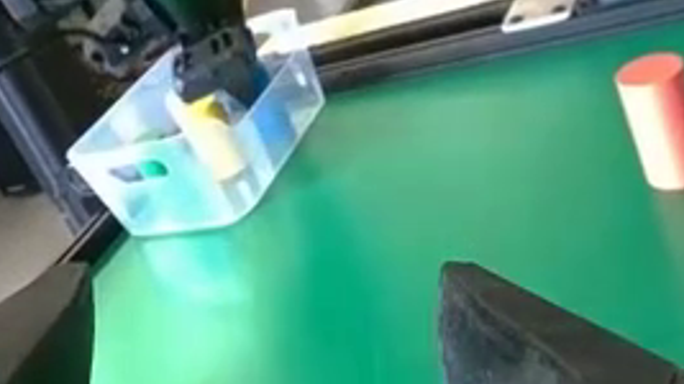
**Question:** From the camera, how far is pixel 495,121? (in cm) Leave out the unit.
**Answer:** 56.0

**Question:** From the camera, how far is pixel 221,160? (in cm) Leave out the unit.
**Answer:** 56.6

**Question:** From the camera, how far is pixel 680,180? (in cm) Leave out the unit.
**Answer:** 43.1

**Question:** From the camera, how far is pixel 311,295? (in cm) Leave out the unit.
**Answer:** 48.0

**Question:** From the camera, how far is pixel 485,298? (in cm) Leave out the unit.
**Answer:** 9.8

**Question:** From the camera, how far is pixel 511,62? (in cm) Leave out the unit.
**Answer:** 61.8

